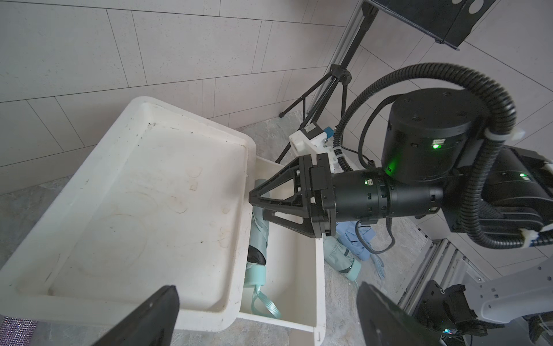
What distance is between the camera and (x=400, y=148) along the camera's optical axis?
178 mm

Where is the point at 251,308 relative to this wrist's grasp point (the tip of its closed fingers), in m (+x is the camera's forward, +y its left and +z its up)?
(0.191, 0.026, -0.127)

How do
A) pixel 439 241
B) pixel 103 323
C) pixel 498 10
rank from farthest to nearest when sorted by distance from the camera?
pixel 439 241, pixel 498 10, pixel 103 323

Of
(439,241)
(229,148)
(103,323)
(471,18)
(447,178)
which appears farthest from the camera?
(439,241)

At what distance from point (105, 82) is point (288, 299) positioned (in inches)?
20.77

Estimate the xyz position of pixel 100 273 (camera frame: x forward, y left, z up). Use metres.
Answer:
(0.193, 0.169, -0.086)

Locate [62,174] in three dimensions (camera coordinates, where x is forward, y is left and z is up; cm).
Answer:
(45.2, 48.4, 1.7)

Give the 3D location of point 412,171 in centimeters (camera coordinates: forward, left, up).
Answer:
(18.5, -13.8, 0.8)

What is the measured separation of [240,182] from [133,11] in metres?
0.362

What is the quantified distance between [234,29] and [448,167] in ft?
1.714

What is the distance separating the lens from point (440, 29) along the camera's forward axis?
0.422 meters

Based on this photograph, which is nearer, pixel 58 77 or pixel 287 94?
pixel 58 77

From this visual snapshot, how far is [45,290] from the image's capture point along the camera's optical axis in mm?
172

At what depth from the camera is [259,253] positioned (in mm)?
285

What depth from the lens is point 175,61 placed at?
45.2 cm

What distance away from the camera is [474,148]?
0.165 metres

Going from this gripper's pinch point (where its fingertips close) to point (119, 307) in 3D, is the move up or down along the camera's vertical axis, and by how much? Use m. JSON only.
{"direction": "down", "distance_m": 0.055}

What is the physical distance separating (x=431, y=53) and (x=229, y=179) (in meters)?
0.725

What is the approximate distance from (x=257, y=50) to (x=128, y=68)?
0.332 meters

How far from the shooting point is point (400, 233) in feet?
2.199

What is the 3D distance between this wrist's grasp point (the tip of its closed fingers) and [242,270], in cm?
14.1

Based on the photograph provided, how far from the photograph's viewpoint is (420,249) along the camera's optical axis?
657 millimetres

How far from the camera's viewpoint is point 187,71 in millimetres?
485

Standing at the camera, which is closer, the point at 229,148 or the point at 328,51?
the point at 229,148

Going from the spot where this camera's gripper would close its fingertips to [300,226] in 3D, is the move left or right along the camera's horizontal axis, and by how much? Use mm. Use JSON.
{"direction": "right", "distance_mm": 37}

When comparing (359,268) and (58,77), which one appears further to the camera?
(359,268)

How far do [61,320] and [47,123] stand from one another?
0.408 m
